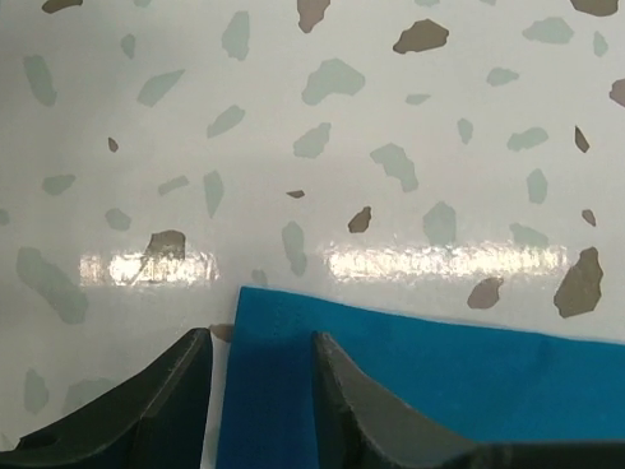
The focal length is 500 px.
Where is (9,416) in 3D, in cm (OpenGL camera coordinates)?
(-10.0, -6.0, -15.5)

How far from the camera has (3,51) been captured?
16.9 cm

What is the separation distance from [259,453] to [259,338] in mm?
37

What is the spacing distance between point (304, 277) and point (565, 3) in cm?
13.2

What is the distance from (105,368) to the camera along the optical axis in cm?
15.9

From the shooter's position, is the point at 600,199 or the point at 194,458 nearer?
the point at 194,458

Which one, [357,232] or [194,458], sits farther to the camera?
[357,232]

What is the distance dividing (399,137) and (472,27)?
47 millimetres

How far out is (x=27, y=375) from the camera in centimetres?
15.7

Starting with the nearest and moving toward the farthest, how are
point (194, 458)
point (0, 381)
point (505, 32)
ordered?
point (194, 458) < point (0, 381) < point (505, 32)

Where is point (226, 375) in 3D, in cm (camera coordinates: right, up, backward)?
(-2.8, -4.6, -16.0)

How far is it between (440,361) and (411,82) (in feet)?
0.310

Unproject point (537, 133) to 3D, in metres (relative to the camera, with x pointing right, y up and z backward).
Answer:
(0.076, 0.034, -0.174)

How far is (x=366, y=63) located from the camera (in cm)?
17.4

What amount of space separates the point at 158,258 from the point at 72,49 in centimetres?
7.9

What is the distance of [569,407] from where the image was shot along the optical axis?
0.536ft

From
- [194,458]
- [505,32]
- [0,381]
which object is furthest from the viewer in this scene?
[505,32]

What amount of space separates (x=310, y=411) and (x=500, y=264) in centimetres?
8.0

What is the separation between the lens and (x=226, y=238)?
6.50 inches

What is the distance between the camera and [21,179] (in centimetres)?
16.4

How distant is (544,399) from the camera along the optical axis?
0.163m

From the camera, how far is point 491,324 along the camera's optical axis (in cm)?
16.6
